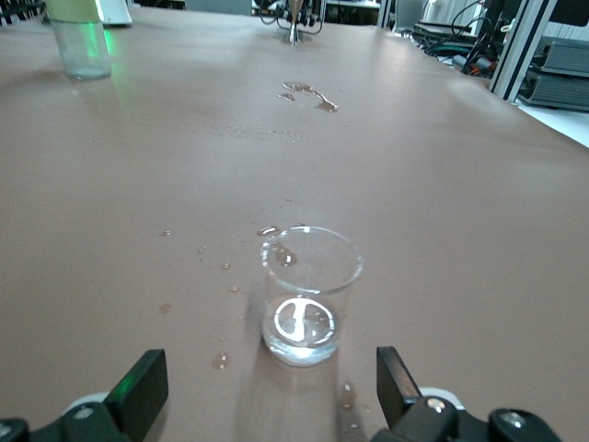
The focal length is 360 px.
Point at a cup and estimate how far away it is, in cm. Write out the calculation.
Position in the image: (316, 303)
Edges: (312, 226), (312, 365)
Span in the image = 365 - 226 = 139 px
Actual span ≈ 8.9 cm
Depth = focal length · actual span / span in the image = 360 · 8.9 / 139 = 23.1 cm
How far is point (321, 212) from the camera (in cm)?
32.6
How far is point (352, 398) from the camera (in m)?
0.185
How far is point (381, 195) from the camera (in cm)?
36.0
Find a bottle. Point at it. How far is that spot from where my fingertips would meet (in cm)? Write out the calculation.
Where the fingertips would meet: at (272, 352), depth ≈ 16.4 cm
Bottle: at (78, 31), depth ≈ 55.9 cm
Forward = object depth - fingertip depth = 55.9 - 16.4 = 39.5 cm
Right of the fingertips ≈ -33.4 cm
Down from the fingertips ≈ -36.2 cm
Distance = √(forward² + right² + down²) = √(39.5² + (-33.4)² + (-36.2)²) = 63.1 cm
